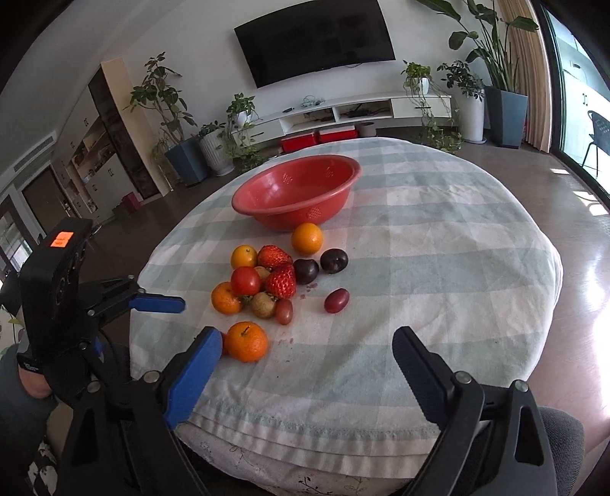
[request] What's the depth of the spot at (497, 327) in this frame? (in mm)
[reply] Approximately 152 mm.
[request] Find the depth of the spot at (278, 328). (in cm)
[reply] Approximately 23 cm.
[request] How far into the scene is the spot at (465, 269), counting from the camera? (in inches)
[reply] Approximately 8 in.
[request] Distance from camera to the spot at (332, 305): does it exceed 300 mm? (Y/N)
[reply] N.
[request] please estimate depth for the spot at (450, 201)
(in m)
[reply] Approximately 0.28 m.
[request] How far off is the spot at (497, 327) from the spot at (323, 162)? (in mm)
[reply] Approximately 352 mm.
